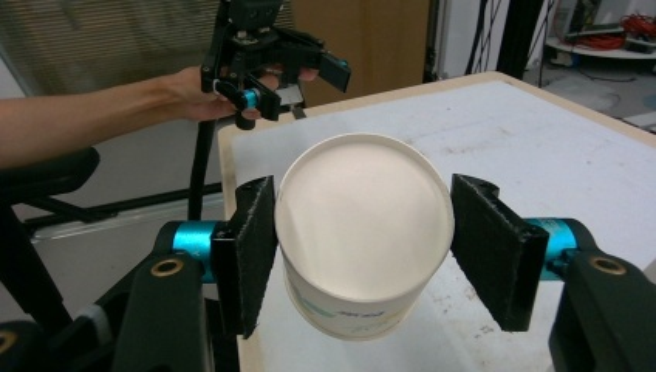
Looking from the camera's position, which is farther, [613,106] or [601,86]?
[601,86]

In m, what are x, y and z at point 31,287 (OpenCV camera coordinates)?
(-0.444, 0.153, 0.501)

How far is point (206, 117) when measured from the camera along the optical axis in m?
0.37

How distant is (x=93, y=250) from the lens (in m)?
1.21

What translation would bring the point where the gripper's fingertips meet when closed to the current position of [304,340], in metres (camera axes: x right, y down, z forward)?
(-0.027, 0.110, 0.142)

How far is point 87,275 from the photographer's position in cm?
111.8

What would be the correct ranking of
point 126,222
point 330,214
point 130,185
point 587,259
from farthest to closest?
point 130,185 → point 126,222 → point 330,214 → point 587,259

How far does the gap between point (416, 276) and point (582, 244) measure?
0.04 metres

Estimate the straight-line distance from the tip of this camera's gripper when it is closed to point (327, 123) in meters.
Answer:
0.44

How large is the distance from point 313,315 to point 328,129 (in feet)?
1.43

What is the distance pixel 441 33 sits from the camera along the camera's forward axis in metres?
2.21

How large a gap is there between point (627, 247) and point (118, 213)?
156.3 cm

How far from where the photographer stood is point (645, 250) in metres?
0.29

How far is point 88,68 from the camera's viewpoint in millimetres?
2216

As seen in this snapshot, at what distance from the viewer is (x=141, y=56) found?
2.26 m

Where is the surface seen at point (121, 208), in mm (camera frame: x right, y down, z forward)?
(-852, 94, 1383)

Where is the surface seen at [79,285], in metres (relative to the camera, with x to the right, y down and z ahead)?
(-0.806, 0.326, 1.085)

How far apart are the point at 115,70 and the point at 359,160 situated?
2717 mm

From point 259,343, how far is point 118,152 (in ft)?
6.44

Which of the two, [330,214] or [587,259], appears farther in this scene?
[330,214]

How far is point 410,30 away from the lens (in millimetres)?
2076

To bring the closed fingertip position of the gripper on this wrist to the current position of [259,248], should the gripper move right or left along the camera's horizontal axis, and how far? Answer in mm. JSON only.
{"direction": "left", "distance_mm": 26}

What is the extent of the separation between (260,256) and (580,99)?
2.77 metres

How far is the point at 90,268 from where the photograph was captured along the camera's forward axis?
113.8cm

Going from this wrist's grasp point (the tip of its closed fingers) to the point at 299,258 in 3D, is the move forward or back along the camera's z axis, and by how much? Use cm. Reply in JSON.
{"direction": "back", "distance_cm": 2.3}

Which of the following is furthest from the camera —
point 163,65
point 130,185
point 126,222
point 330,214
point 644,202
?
point 163,65

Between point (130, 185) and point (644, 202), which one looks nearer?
point (644, 202)
